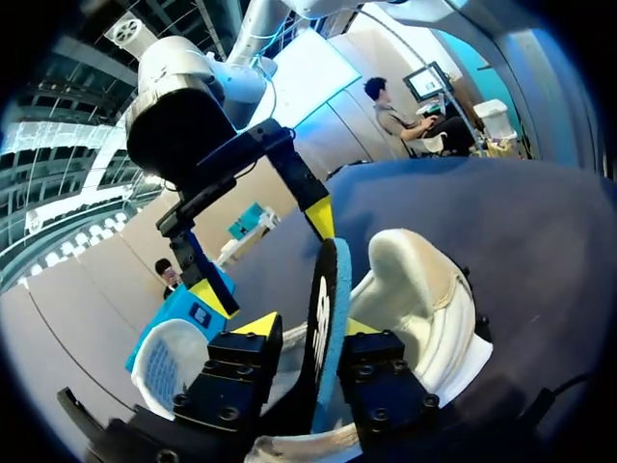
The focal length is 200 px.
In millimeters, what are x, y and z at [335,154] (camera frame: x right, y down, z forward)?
(298, -858, 2012)

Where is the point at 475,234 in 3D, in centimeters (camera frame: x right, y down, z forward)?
(19.4, -0.2, 17.5)

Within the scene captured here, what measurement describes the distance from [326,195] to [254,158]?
6.0 cm

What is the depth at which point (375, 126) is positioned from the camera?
1.760 m

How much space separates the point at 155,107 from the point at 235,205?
2.430 meters

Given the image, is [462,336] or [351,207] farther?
[351,207]

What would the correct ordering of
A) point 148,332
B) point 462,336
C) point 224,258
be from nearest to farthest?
point 462,336, point 148,332, point 224,258

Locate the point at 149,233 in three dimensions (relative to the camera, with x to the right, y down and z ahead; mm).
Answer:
(-1945, -32, 1988)

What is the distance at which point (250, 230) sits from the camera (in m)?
1.895

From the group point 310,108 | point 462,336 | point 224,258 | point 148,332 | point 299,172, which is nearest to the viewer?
point 462,336

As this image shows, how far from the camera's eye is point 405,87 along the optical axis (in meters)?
1.750

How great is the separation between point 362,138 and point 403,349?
217.7 centimetres

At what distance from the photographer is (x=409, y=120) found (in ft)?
4.935

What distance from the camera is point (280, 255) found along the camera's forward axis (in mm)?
580

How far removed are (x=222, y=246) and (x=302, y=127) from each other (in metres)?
1.770

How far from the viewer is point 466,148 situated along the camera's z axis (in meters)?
1.263

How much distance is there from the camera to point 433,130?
4.386 ft

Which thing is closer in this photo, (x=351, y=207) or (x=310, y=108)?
(x=351, y=207)

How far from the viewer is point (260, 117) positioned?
5.528 feet

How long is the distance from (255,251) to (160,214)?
7.167 ft

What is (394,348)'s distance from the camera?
0.068 m

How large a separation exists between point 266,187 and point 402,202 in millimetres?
2098

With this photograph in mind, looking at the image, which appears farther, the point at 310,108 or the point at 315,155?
the point at 315,155
